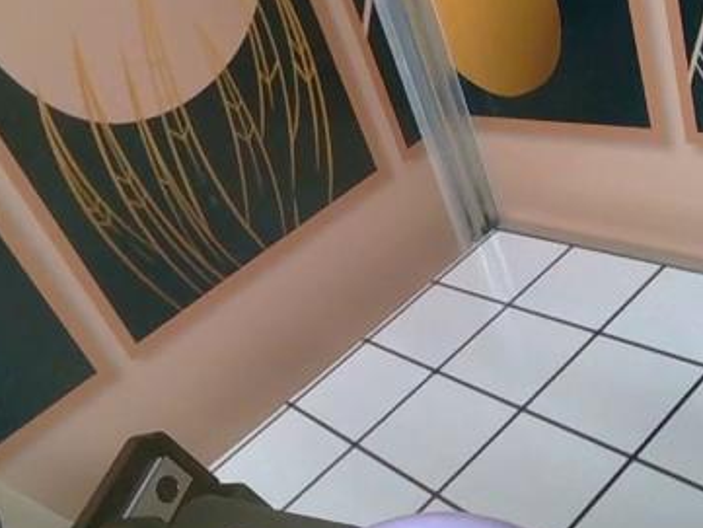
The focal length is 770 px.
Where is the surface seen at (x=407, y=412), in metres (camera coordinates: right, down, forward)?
(0.048, 0.126, 0.650)

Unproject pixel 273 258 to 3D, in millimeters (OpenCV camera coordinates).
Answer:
(-77, -5, 763)

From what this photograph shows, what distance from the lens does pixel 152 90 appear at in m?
0.664

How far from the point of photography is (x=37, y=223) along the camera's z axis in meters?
0.626

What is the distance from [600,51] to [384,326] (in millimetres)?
317

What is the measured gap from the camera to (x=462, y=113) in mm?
834

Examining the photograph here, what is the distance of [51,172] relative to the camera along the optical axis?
0.626 m

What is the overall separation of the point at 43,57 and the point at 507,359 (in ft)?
1.479

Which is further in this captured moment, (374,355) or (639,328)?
(374,355)

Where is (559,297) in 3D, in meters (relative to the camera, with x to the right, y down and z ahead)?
(0.189, 0.031, 0.704)

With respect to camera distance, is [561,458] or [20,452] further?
[20,452]

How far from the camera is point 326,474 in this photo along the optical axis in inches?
24.51

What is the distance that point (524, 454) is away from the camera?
0.564m

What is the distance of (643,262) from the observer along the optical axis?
0.703 metres

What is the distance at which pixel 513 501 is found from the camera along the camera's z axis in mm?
532

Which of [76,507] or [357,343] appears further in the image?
[357,343]

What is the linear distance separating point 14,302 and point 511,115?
0.500 metres

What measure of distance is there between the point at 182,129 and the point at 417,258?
31.3cm

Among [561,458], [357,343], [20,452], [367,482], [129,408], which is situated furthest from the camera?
[357,343]

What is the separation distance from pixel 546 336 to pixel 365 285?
0.759ft

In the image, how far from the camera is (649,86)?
0.643 m

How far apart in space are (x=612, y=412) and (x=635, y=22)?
11.99 inches

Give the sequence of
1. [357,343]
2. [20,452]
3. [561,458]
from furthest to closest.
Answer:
1. [357,343]
2. [20,452]
3. [561,458]
